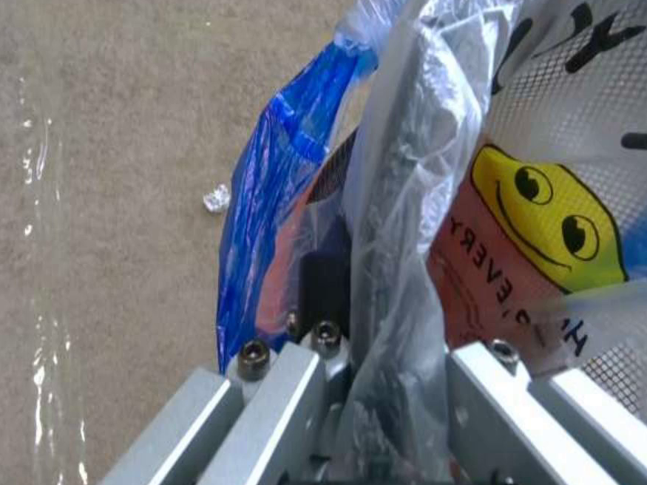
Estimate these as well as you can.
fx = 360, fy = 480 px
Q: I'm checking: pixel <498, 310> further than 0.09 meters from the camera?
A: Yep
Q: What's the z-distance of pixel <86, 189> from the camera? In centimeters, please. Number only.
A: 41.0
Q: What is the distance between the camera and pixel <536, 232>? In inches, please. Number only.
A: 7.9
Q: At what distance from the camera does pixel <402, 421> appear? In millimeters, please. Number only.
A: 87
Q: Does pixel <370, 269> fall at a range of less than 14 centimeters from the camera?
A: Yep
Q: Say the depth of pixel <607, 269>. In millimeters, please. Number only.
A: 177
